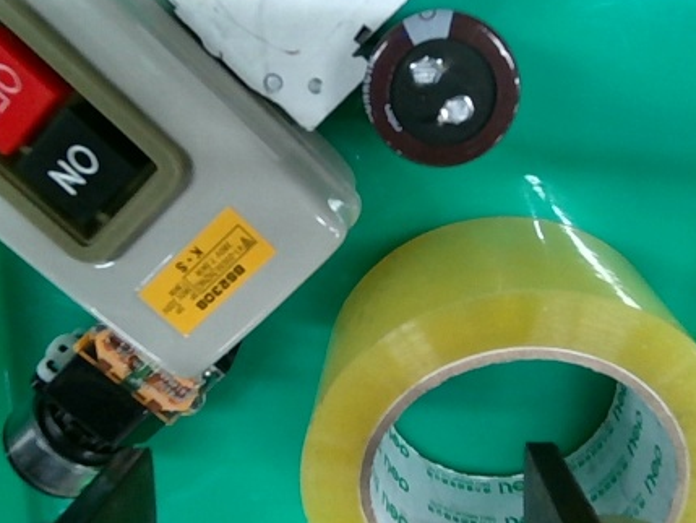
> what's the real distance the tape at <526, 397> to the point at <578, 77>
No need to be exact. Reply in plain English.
It comes to 10 centimetres.
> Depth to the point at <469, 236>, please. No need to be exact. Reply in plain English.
I'd say 17 centimetres.
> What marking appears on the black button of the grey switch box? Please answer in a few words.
The word "ON" in white
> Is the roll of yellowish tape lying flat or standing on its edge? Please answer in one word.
Flat
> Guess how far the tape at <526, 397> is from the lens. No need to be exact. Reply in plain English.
About 20 centimetres.
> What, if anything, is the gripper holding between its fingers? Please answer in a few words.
Nothing is being held
